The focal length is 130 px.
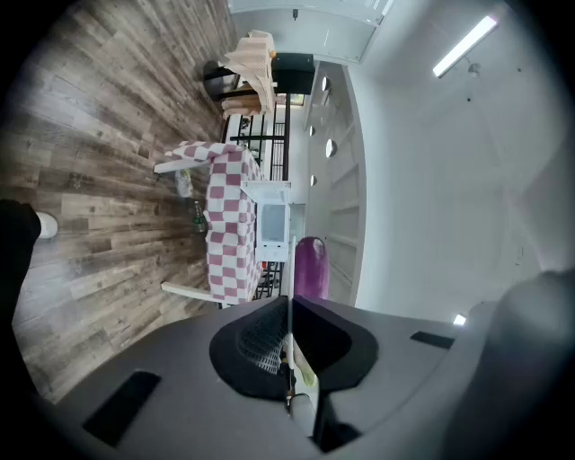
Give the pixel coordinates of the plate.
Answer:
(291,269)

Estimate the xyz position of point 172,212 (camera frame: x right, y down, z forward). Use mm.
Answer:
(-1008, -146, 963)

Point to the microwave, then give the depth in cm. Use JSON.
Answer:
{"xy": [273, 221], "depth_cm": 102.6}

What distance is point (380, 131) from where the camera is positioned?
177.0 cm

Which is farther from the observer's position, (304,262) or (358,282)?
(358,282)

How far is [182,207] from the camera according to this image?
1104mm

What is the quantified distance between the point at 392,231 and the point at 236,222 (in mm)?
2269

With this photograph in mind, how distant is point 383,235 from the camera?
1871 millimetres

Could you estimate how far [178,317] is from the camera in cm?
92.9

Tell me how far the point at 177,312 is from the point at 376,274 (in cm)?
264.5

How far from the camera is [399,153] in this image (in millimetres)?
1794

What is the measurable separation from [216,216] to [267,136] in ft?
5.611

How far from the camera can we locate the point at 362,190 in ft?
6.246

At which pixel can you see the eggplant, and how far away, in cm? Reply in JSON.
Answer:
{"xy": [311, 267], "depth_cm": 14.7}

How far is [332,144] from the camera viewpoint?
3300 millimetres

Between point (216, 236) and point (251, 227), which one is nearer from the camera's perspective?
point (216, 236)

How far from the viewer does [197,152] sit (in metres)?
0.631

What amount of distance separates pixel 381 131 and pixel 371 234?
181.7 centimetres

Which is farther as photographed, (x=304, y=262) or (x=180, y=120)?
(x=180, y=120)

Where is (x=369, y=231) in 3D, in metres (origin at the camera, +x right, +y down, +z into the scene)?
(1.221, 0.031, 1.857)
